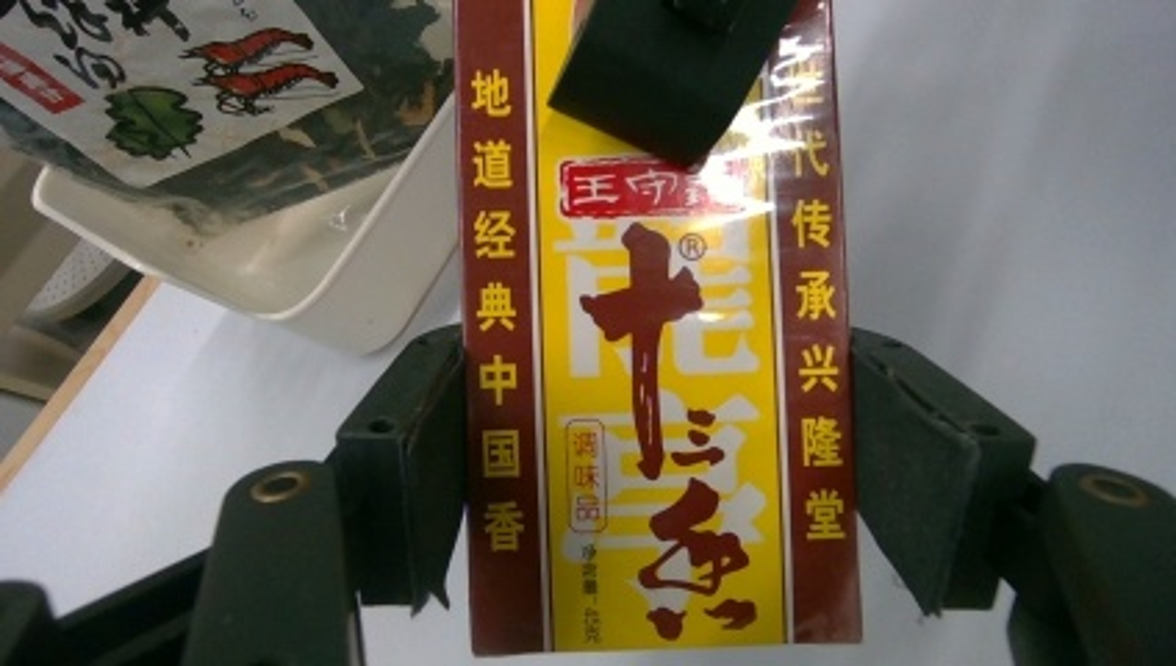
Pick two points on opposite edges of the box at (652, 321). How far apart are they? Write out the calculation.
Real size ≈ 5.2 cm
Opposite edges: (466, 328), (846, 315)
Size in the image = sqrt((846 - 466)^2 + (328 - 315)^2) = 380 px
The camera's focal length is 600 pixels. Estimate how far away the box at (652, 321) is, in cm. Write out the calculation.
Depth = focal length * real size / size in the image = 600 * 5.2 / 380 = 8.2 cm
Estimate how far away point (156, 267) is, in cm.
20.6
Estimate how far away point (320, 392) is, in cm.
26.1
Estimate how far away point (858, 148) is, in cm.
20.7
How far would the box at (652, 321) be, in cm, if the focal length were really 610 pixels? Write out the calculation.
Depth = focal length * real size / size in the image = 610 * 5.2 / 380 = 8.3 cm
